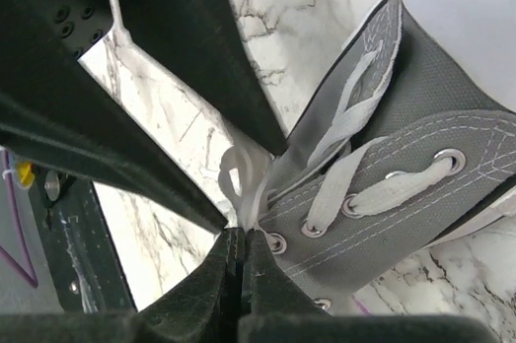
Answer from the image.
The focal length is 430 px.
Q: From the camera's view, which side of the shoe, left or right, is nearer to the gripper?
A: left
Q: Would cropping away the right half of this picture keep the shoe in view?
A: no
